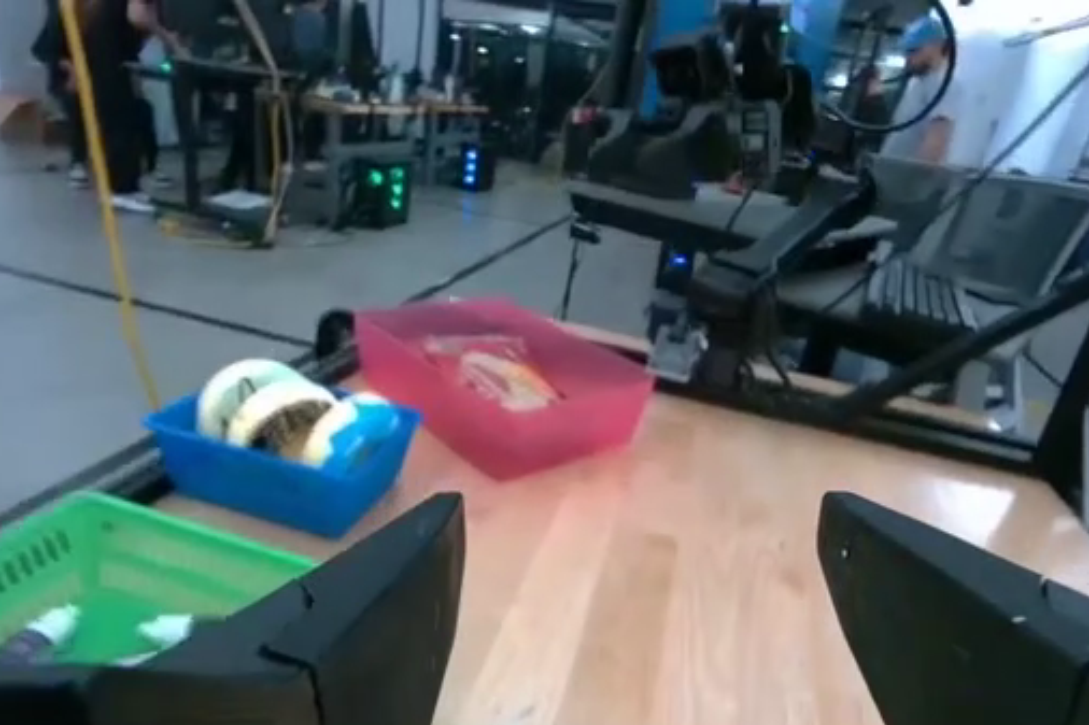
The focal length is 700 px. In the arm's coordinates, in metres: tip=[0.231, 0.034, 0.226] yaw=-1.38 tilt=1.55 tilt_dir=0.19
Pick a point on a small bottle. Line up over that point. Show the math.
Small bottle: pixel (37, 642)
Spot straight below the gripper: below the picture
Offset right in the picture ~ -0.235 m
Offset up in the picture ~ 0.164 m
Picture right, in the arm's axes = (cos(yaw), sin(yaw)) = (cos(-1.38), sin(-1.38)) = (0.190, -0.982)
Picture up, in the arm's axes = (-sin(yaw), cos(yaw)) = (0.982, 0.190)
Move = offset right * picture right + offset up * picture up = -0.235 * (0.190, -0.982) + 0.164 * (0.982, 0.190) = (0.116, 0.262) m
Goal = tip + move = (0.231, 0.034) + (0.116, 0.262) = (0.347, 0.296) m
Length of the move = sqrt(0.116**2 + 0.262**2) = 0.287 m
Lined up to begin with (within 0.02 m)? 0.287 >= 0.02, so no
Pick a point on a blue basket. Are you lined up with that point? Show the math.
Blue basket: pixel (261, 485)
Spot straight below the gripper: below the picture
Offset right in the picture ~ -0.185 m
Offset up in the picture ~ 0.296 m
Picture right, in the arm's axes = (cos(yaw), sin(yaw)) = (cos(-1.38), sin(-1.38)) = (0.190, -0.982)
Picture up, in the arm's axes = (-sin(yaw), cos(yaw)) = (0.982, 0.190)
Move = offset right * picture right + offset up * picture up = -0.185 * (0.190, -0.982) + 0.296 * (0.982, 0.190) = (0.256, 0.238) m
Goal = tip + move = (0.231, 0.034) + (0.256, 0.238) = (0.487, 0.272) m
Length of the move = sqrt(0.256**2 + 0.238**2) = 0.350 m
Lined up (within 0.02 m)? 0.350 >= 0.02, so no
